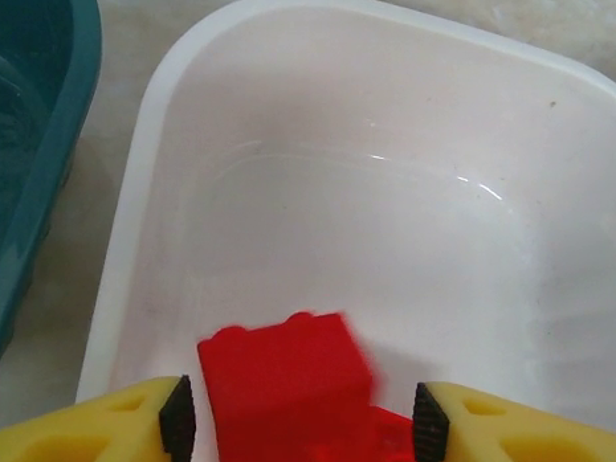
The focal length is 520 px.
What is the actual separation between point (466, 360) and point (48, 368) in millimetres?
137

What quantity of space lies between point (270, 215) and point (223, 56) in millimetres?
62

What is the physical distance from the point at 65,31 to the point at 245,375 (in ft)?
0.30

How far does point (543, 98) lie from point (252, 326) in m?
0.12

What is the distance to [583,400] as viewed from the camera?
0.18 meters

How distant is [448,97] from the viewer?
0.17m

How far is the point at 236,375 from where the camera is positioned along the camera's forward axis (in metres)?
0.12

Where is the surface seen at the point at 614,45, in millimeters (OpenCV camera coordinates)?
(159, -96, 267)

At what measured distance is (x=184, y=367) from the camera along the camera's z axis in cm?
15.7

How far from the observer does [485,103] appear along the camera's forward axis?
17.3cm

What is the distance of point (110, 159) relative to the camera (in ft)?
0.56

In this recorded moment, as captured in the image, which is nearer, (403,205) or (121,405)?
(121,405)

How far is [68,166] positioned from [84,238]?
6.3cm

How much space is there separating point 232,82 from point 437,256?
0.10m

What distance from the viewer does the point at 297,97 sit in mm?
167

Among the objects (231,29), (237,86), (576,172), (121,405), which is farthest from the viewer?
(576,172)

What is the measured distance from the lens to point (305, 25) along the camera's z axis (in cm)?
13.8

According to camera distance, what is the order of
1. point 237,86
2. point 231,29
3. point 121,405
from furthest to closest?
point 237,86 → point 231,29 → point 121,405

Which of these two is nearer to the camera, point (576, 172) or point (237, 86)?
point (237, 86)

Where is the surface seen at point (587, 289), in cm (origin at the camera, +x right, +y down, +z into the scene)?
(9.7, 2.0, 18.2)

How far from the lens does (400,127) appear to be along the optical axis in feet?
0.61

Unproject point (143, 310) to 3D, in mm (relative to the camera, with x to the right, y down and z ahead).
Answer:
(-42, 20, 134)

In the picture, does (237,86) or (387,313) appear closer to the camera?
(237,86)
